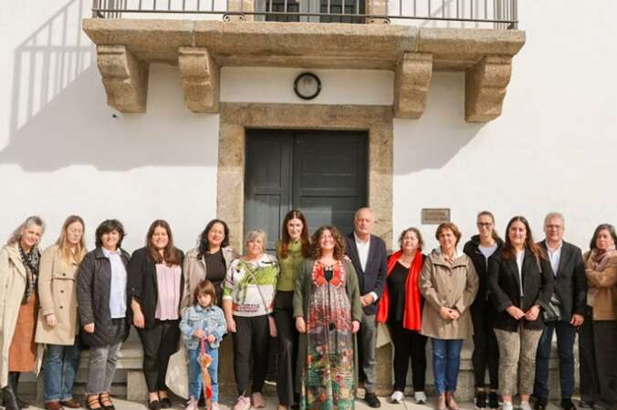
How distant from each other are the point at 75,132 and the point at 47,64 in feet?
2.51

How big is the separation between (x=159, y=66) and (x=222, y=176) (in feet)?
4.21

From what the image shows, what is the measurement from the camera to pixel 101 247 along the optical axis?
182 inches

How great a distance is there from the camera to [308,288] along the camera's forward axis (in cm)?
442

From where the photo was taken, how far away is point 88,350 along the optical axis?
483cm

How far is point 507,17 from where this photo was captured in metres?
5.47

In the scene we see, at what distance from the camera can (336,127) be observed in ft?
18.3

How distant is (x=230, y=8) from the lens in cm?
559

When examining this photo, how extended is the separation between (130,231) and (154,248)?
88 cm

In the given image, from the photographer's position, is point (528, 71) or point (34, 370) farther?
point (528, 71)

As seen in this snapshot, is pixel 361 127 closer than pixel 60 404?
No

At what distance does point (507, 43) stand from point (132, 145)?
3659mm

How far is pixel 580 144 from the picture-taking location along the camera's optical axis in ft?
18.2

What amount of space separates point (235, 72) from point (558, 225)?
11.0 feet

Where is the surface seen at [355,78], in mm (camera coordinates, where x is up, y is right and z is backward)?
(1281, 476, -5594)

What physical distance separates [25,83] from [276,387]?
12.7ft

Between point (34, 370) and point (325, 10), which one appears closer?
point (34, 370)

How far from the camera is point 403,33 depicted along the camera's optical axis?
4.90m

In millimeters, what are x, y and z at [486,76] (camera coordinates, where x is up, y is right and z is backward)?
(1178, 1630, -5068)

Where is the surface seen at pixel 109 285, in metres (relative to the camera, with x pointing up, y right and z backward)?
(-0.66, -1.62, -4.52)

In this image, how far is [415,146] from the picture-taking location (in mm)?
5531
